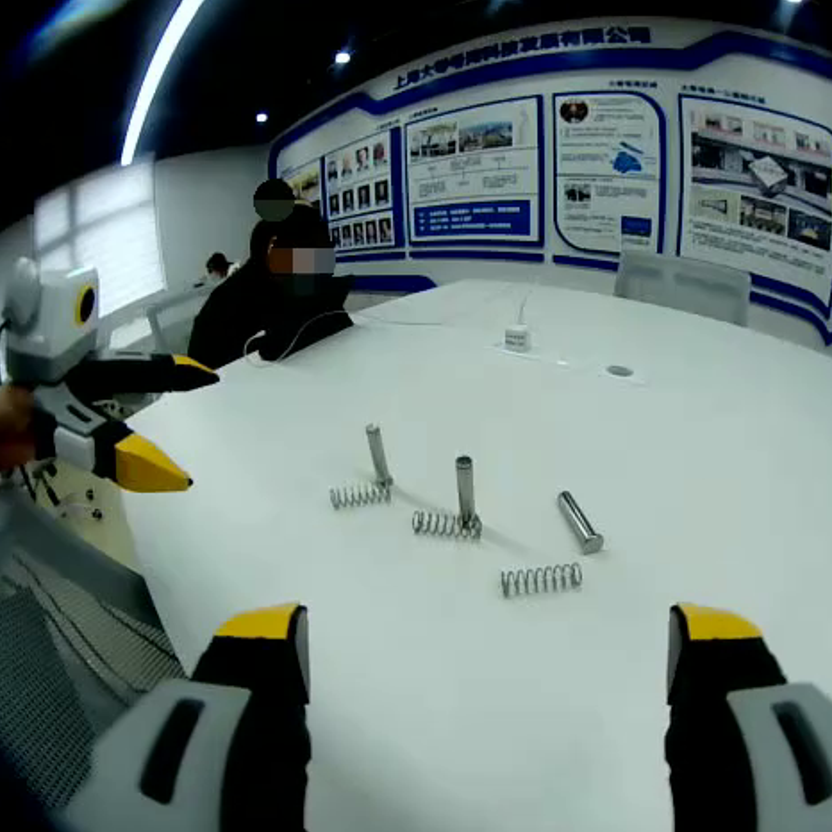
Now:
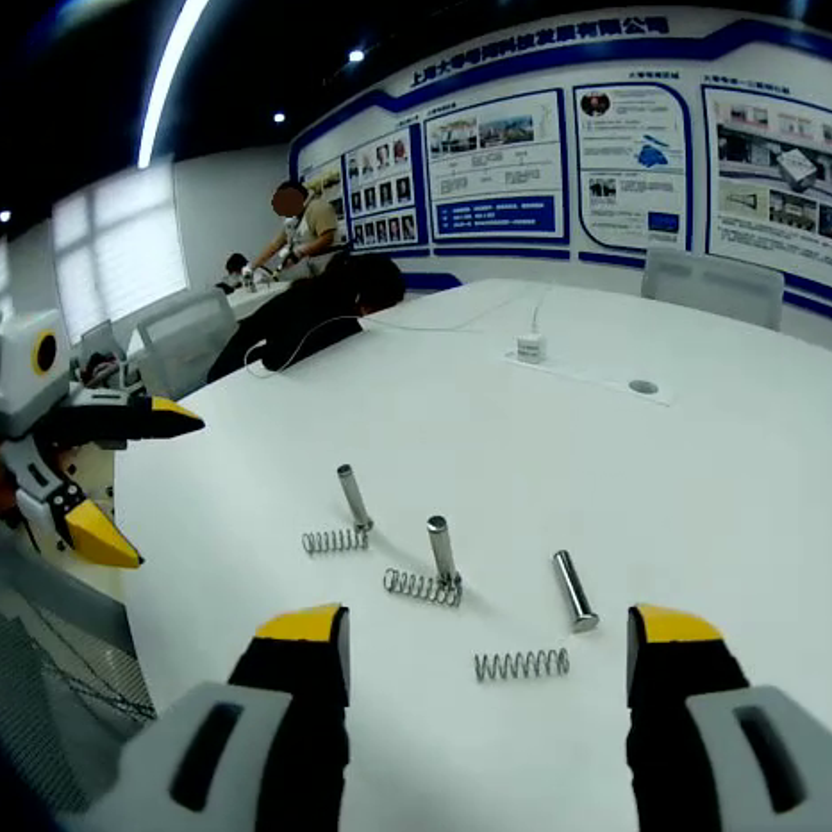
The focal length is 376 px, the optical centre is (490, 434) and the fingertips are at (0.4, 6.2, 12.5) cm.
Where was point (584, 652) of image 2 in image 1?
[595, 568]
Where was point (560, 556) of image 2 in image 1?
[564, 496]
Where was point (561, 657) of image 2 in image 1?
[574, 570]
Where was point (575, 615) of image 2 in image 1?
[583, 538]
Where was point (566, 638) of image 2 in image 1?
[578, 557]
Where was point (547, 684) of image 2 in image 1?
[564, 595]
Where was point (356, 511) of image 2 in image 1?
[379, 469]
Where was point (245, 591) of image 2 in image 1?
[275, 543]
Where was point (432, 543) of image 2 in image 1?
[458, 484]
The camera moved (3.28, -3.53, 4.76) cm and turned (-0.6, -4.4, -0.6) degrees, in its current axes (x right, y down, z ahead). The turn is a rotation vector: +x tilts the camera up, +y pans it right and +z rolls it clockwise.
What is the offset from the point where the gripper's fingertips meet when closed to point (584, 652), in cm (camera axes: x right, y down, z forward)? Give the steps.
In image 1: (595, 568)
Lens distortion: too large to triangulate
Depth by eye ~ 18.7 cm
Right of the camera ~ 5.5 cm
Down from the camera ~ 12.7 cm
Offset = (right, down, depth) - fingertips = (5.5, 12.7, 18.7) - (0.4, 6.2, 12.5) = (5.1, 6.5, 6.2) cm
Between the fingers? no
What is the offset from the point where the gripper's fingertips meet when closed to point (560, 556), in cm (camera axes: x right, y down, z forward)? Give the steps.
In image 1: (564, 496)
Lens distortion: too large to triangulate
Depth by eye ~ 24.0 cm
Right of the camera ~ 4.7 cm
Down from the camera ~ 8.2 cm
Offset = (right, down, depth) - fingertips = (4.7, 8.2, 24.0) - (0.4, 6.2, 12.5) = (4.3, 2.0, 11.5) cm
Between the fingers? no
